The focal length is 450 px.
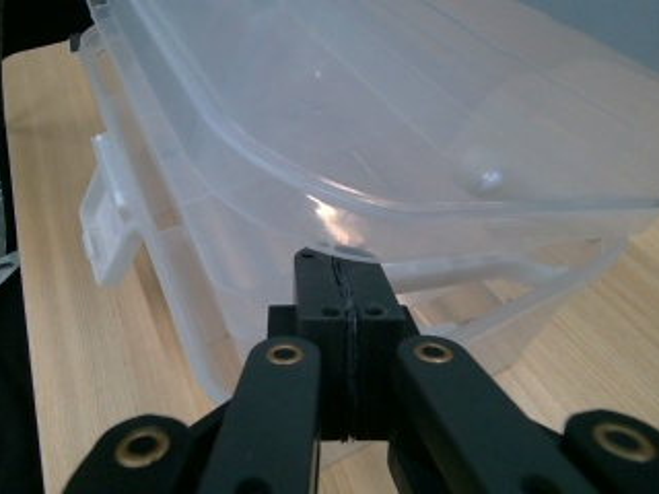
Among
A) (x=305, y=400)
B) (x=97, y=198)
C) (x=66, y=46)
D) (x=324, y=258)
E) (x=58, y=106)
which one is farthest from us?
(x=66, y=46)

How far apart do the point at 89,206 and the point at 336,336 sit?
228 mm

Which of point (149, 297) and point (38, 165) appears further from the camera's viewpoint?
point (38, 165)

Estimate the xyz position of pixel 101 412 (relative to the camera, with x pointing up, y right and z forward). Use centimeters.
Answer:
(-9.1, -12.5, 23.5)

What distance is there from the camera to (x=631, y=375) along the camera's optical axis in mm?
260

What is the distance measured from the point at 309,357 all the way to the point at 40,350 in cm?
25.8

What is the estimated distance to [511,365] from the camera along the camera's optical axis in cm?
26.1

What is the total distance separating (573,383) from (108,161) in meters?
0.277

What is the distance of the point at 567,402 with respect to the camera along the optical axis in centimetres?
24.8

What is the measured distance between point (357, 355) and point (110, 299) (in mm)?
250

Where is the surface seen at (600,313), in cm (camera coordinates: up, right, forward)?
(-4.1, 16.5, 28.5)

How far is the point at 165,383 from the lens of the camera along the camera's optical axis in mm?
246

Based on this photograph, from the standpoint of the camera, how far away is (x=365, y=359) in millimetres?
81

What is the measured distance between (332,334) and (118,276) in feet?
0.599

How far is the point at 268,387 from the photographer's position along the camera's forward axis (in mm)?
63

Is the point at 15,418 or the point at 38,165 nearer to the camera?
the point at 15,418

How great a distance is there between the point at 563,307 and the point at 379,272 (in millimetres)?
232

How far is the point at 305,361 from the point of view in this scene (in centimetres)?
6.9

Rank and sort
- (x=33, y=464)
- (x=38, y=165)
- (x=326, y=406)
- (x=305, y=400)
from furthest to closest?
(x=38, y=165) > (x=33, y=464) > (x=326, y=406) > (x=305, y=400)

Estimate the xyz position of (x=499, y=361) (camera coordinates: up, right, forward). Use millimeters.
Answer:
(-61, 89, 243)

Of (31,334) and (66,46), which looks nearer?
(31,334)

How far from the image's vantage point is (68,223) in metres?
0.326

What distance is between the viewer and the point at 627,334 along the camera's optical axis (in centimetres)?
27.6
